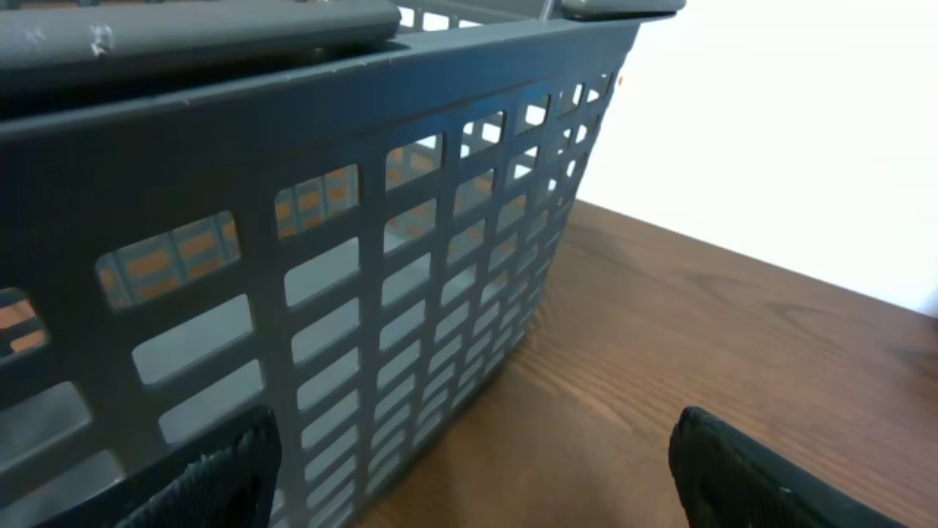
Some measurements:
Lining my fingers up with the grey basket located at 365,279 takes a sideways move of 33 millimeters left.
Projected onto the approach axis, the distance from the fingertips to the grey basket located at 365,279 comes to 61 millimeters.
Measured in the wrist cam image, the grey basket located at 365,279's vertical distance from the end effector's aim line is 3 millimeters up.
